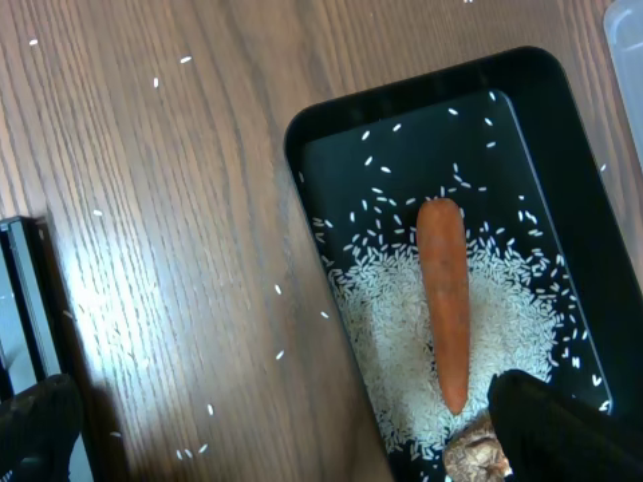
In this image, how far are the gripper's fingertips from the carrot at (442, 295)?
I estimate 18.9 cm.
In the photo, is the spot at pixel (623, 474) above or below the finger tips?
In the photo, the spot at pixel (623, 474) is below the finger tips.
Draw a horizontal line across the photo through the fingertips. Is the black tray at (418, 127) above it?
Yes.
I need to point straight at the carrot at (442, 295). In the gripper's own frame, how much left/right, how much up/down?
Move the gripper 9.4 cm right and 7.0 cm down.
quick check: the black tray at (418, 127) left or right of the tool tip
right
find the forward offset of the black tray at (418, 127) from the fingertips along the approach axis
The black tray at (418, 127) is 22.2 cm ahead.
